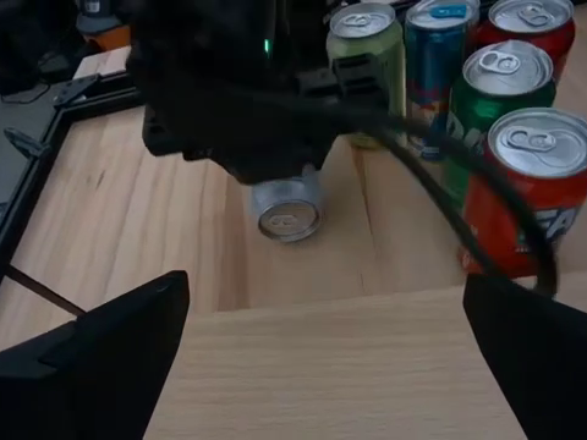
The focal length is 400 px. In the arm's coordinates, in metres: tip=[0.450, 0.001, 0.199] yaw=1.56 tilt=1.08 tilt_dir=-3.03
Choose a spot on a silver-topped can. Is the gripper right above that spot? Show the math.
Silver-topped can: at (367, 31)
Where the gripper would land: below the picture
Gap right in the picture ≈ 0.037 m
Gap up in the picture ≈ 0.258 m
Picture right, in the arm's axes = (cos(yaw), sin(yaw)) = (cos(1.56), sin(1.56)) = (0.011, 1.000)
Picture up, in the arm's axes = (-sin(yaw), cos(yaw)) = (-1.000, 0.011)
Move = gap right × picture right + gap up × picture up = 0.037 × (0.011, 1.000) + 0.258 × (-1.000, 0.011) = (-0.258, 0.040) m
Goal = tip + move = (0.450, 0.001) + (-0.258, 0.040) = (0.192, 0.041) m
Distance to move = √((-0.258)² + 0.040²) = 0.261 m
Lined up (within 0.02 m)? 0.261 ≥ 0.02, so no
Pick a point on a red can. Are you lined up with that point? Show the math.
Red can: at (535, 22)
Where the gripper would land: below the picture
Gap right in the picture ≈ 0.151 m
Gap up in the picture ≈ 0.231 m
Picture right, in the arm's axes = (cos(yaw), sin(yaw)) = (cos(1.56), sin(1.56)) = (0.011, 1.000)
Picture up, in the arm's axes = (-sin(yaw), cos(yaw)) = (-1.000, 0.011)
Move = gap right × picture right + gap up × picture up = 0.151 × (0.011, 1.000) + 0.231 × (-1.000, 0.011) = (-0.229, 0.154) m
Goal = tip + move = (0.450, 0.001) + (-0.229, 0.154) = (0.221, 0.155) m
Distance to move = √((-0.229)² + 0.154²) = 0.276 m
Lined up (within 0.02 m)? 0.276 ≥ 0.02, so no
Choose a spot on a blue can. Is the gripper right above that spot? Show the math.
Blue can: at (429, 43)
Where the gripper would land: below the picture
Gap right in the picture ≈ 0.079 m
Gap up in the picture ≈ 0.231 m
Picture right, in the arm's axes = (cos(yaw), sin(yaw)) = (cos(1.56), sin(1.56)) = (0.011, 1.000)
Picture up, in the arm's axes = (-sin(yaw), cos(yaw)) = (-1.000, 0.011)
Move = gap right × picture right + gap up × picture up = 0.079 × (0.011, 1.000) + 0.231 × (-1.000, 0.011) = (-0.230, 0.082) m
Goal = tip + move = (0.450, 0.001) + (-0.230, 0.082) = (0.220, 0.083) m
Distance to move = √((-0.230)² + 0.082²) = 0.244 m
Lined up (within 0.02 m)? 0.244 ≥ 0.02, so no
